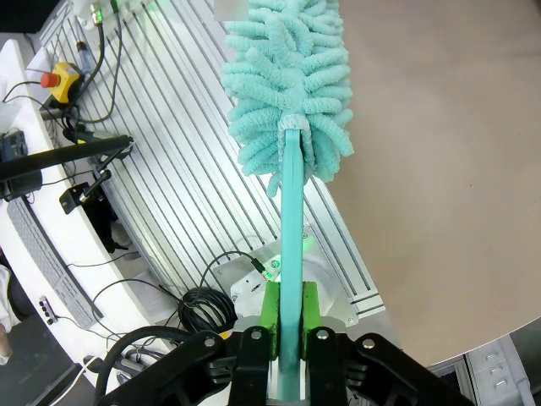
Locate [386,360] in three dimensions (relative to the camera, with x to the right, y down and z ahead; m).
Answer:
(0.038, 0.050, 0.087)

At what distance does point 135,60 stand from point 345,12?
45.5 cm

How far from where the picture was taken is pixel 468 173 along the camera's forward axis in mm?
332

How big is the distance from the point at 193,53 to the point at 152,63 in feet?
0.321

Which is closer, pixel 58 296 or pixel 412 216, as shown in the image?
pixel 412 216

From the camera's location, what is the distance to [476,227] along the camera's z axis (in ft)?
1.143

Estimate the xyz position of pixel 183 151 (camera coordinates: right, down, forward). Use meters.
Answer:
(-0.172, -0.116, 0.587)

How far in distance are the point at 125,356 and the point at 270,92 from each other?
0.802m

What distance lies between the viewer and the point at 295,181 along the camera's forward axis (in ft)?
0.407

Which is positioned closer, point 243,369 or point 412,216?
point 243,369

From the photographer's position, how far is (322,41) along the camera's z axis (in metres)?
0.127

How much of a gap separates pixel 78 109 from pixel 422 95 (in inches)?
29.08

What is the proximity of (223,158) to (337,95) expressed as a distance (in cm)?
45.6

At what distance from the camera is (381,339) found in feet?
0.318

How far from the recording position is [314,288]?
0.132m

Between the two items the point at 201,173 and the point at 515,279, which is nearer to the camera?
the point at 515,279

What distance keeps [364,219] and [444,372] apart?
138.9 centimetres

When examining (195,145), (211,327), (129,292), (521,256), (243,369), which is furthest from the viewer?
(211,327)

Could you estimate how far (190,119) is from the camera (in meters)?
0.563

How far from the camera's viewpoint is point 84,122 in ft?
2.083

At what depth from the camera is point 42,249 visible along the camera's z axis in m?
0.676

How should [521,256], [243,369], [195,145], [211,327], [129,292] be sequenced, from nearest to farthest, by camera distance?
[243,369]
[521,256]
[195,145]
[129,292]
[211,327]

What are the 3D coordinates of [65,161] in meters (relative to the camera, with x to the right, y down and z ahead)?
(-0.289, -0.069, 0.361)
